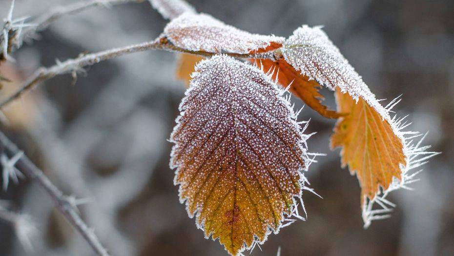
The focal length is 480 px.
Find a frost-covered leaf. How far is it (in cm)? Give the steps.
Location: (361, 125)
Edges: (302, 27), (393, 205)
Size in the image = √((393 − 302)² + (205 − 27)²) = 200 px
Physical size ≈ 5.0 cm
Distance = focal length × physical size ÷ size in the image = 480 × 5.0 ÷ 200 = 12.0 cm
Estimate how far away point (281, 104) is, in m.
0.10
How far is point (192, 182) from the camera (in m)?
0.11
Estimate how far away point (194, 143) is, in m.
0.11
